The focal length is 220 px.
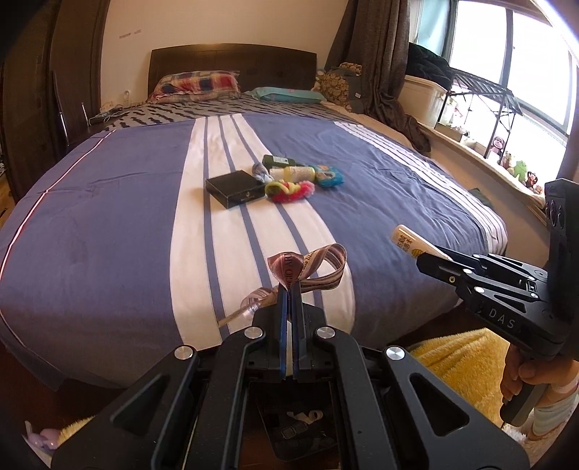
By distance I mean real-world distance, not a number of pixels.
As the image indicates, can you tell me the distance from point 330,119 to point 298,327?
1257 millimetres

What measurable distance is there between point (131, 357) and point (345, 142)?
804mm

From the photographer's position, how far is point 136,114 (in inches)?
37.35

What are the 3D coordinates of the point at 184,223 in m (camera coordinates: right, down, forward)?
(-0.143, -0.013, 0.276)

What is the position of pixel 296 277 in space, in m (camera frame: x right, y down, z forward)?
(0.003, 0.024, 0.119)

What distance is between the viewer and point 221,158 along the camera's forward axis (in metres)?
0.462

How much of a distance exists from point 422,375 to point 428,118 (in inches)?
62.60

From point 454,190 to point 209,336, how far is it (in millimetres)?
745

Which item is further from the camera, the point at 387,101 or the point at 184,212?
the point at 387,101

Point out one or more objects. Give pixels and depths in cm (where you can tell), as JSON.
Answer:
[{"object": "bed", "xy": [109, 217], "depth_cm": 26.4}, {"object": "ribbon", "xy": [308, 269], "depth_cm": 12.9}, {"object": "mid-frame clutter", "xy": [290, 177]}]

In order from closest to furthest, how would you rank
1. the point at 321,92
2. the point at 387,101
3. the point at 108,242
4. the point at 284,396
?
the point at 108,242 → the point at 284,396 → the point at 387,101 → the point at 321,92

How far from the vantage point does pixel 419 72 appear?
1.029 metres

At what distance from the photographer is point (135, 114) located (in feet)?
3.143

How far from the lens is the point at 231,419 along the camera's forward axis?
0.128 feet

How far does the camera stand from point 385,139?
37.15 inches

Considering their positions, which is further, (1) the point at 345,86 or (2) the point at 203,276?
(1) the point at 345,86

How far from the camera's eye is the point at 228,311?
0.208 meters

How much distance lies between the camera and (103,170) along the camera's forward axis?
1.246 feet
